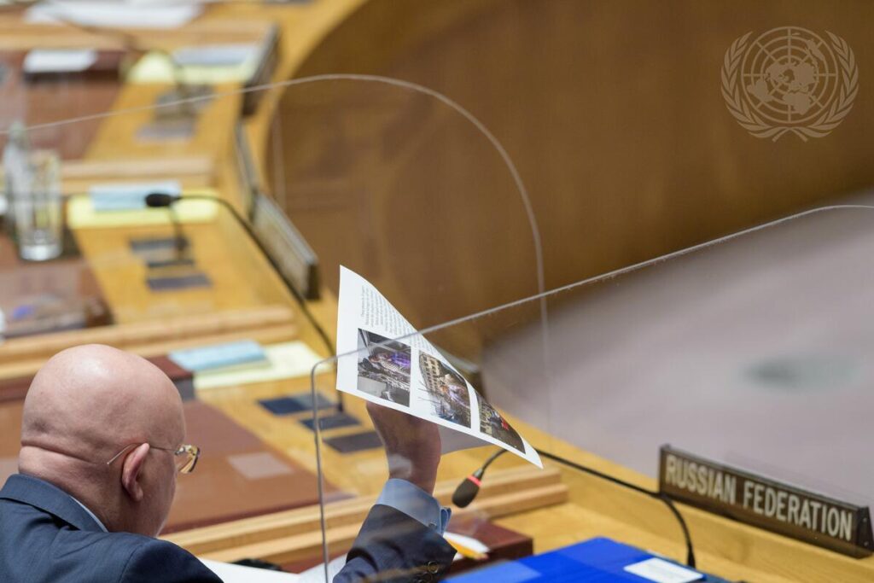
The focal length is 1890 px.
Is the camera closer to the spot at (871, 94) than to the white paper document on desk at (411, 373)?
No
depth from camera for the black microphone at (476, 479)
It's about 229.2 cm away.
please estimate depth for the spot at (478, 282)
The spot at (478, 282) sits about 323.2 cm away.
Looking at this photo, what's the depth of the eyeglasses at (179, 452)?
Around 220.2 cm.
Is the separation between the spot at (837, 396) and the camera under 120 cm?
No
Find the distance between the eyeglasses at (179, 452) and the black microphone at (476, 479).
approx 36.1 cm
